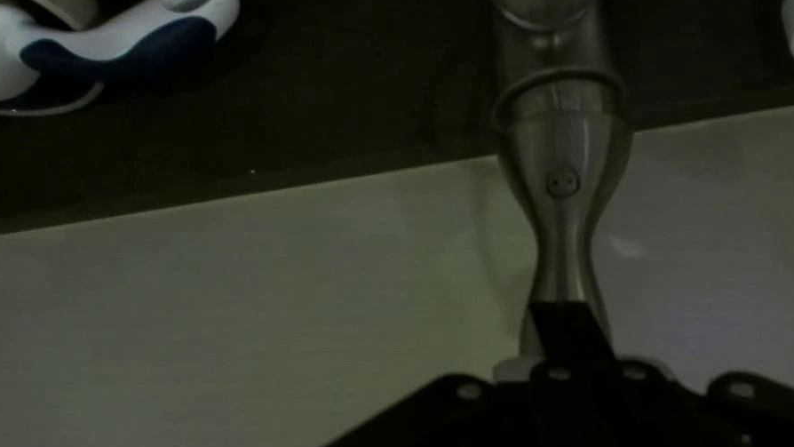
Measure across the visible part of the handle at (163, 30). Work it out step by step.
Real size ≈ 10.5 cm
Edges: (29, 67), (238, 11)
Size in the image = √((238 − 29)² + (67 − 11)²) = 216 px
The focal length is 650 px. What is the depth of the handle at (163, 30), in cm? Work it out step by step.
Depth = focal length × real size ÷ size in the image = 650 × 10.5 ÷ 216 = 31.6 cm
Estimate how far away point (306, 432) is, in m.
0.332
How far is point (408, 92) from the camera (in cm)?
35.8
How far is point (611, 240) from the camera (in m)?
0.329
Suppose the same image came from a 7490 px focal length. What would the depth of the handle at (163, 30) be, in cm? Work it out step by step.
Depth = focal length × real size ÷ size in the image = 7490 × 10.5 ÷ 216 = 364.1 cm
